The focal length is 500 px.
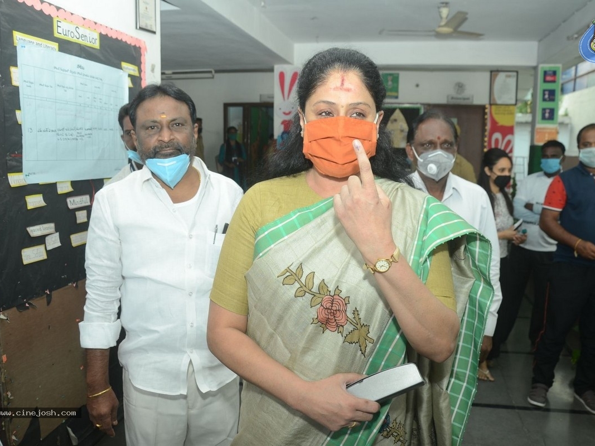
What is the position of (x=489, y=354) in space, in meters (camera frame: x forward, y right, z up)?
(3.82, 1.47, -1.01)

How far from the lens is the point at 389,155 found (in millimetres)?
1289

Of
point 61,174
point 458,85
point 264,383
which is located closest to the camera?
point 264,383

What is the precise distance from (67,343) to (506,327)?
3.05 metres

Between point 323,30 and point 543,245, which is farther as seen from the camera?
point 323,30

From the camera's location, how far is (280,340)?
109 cm

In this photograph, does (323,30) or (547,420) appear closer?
(547,420)

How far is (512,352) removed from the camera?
4130 mm

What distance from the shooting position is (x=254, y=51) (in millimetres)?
6957

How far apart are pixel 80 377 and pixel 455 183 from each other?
2.07m

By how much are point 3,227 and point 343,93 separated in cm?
154

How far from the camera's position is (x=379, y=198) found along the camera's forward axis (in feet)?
3.23

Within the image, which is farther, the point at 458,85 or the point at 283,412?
the point at 458,85

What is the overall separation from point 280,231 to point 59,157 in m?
1.58

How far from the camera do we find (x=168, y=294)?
5.39 ft

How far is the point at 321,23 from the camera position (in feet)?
21.2

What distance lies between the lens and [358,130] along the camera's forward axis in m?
1.12

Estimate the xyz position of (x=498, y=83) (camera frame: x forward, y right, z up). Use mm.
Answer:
(8239, 3320, 2303)

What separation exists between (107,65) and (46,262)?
103 cm

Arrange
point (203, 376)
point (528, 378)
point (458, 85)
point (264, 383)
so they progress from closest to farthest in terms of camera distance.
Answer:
point (264, 383), point (203, 376), point (528, 378), point (458, 85)

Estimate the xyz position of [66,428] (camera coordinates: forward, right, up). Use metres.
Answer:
(2.49, -1.14, -1.01)

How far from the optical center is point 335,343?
1056mm

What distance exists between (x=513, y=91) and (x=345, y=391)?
27.7 feet
